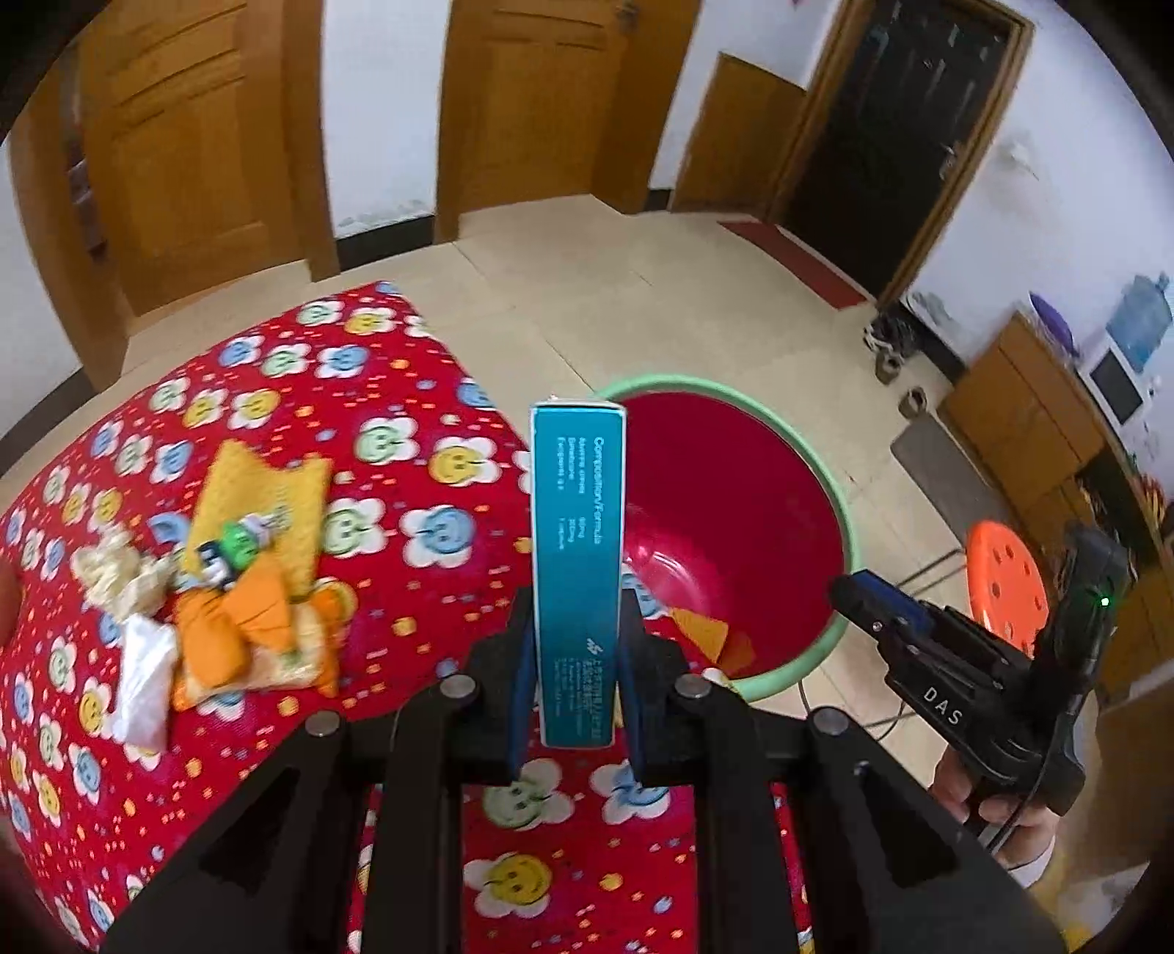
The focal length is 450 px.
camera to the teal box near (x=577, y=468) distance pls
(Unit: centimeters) Close to 9.0cm.
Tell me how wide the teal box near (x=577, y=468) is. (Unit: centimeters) My estimate is 1.8cm.
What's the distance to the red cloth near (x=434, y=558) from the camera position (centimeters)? The depth is 21.5cm.
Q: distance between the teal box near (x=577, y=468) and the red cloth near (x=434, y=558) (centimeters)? roughly 15.0cm
